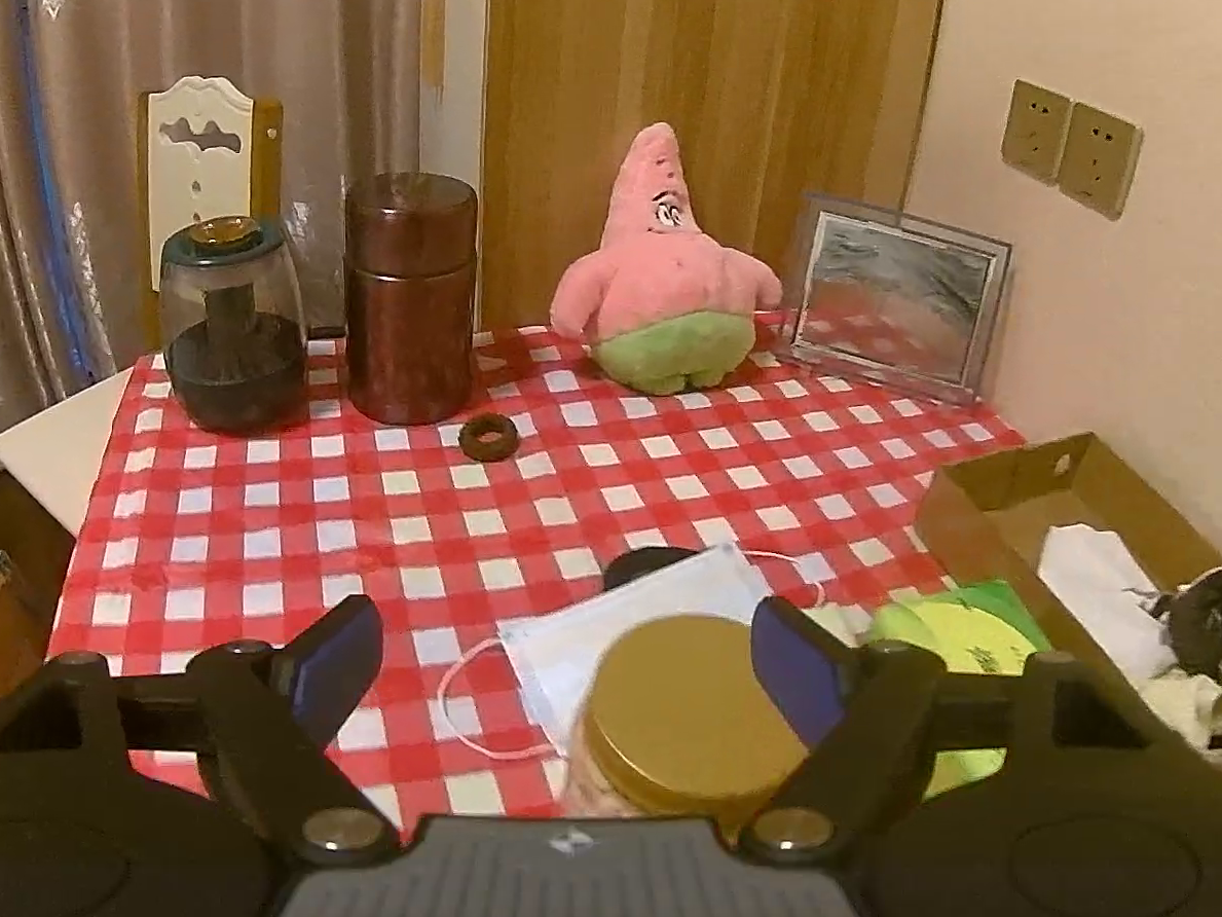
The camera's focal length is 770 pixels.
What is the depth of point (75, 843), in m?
0.052
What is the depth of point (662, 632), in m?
0.305
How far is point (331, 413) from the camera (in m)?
0.638
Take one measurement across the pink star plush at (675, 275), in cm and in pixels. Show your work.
Actual span ≈ 16.5 cm
Edge pixels: (604, 230), (755, 326)
Span in pixels = sqrt((755 - 604)^2 + (326 - 230)^2) = 179 px
